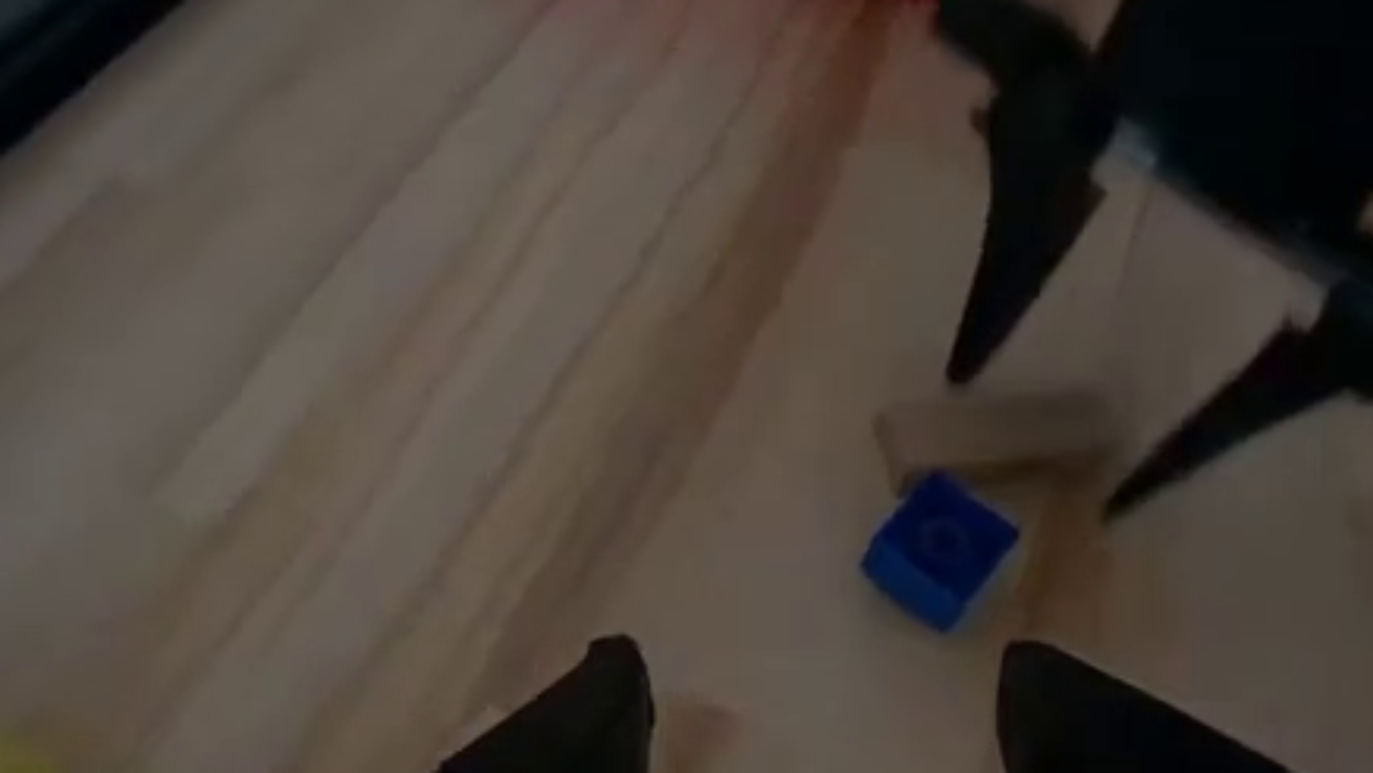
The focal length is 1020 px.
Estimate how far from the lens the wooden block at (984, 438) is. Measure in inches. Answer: 13.1 inches
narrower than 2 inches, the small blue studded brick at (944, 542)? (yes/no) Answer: yes
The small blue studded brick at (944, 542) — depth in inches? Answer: 11.6 inches
